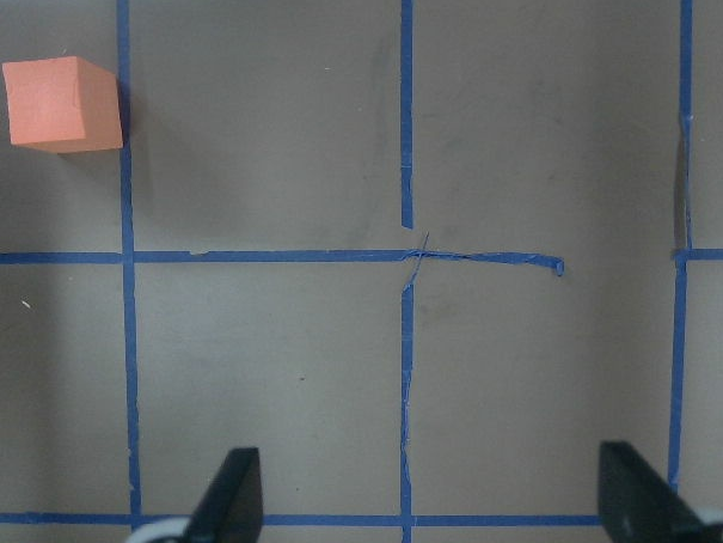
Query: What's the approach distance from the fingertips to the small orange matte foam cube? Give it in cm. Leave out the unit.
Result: 27.4
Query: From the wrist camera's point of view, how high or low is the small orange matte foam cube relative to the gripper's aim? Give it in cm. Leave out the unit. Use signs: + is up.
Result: 15.0
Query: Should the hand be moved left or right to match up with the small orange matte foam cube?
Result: left
